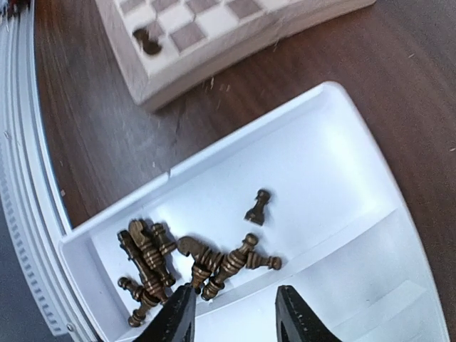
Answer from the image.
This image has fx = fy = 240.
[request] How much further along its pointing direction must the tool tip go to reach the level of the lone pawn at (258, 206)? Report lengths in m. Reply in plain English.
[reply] The along-axis distance from the fingertips to the lone pawn at (258, 206) works out to 0.092 m.
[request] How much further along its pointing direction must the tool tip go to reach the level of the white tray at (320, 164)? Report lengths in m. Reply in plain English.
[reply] The along-axis distance from the fingertips to the white tray at (320, 164) works out to 0.111 m.
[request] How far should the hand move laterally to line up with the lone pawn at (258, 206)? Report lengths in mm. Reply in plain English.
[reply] The arm's lateral step to align the jaws with the lone pawn at (258, 206) is 18 mm right.
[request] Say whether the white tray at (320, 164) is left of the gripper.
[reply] no
